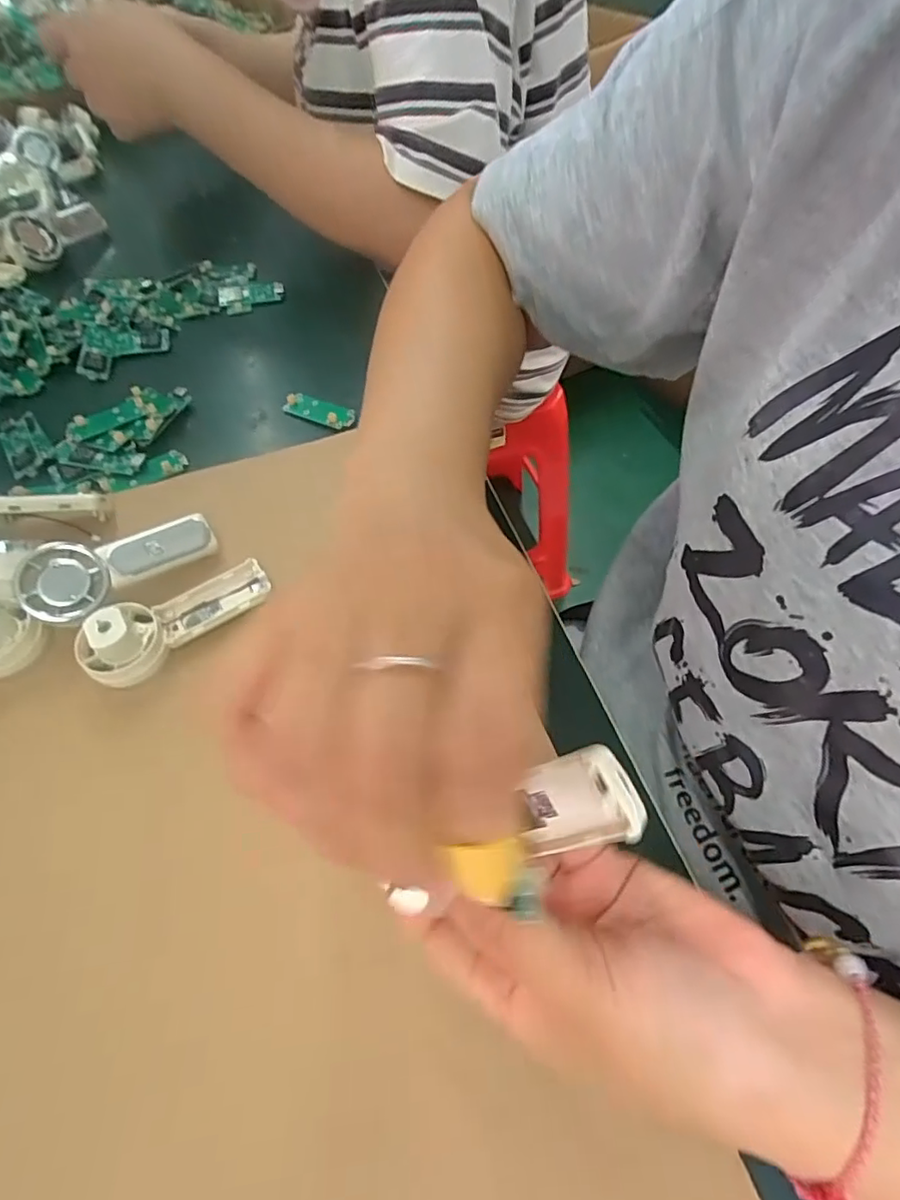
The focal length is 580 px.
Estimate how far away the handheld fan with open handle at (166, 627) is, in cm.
28.8
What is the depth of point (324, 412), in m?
0.391
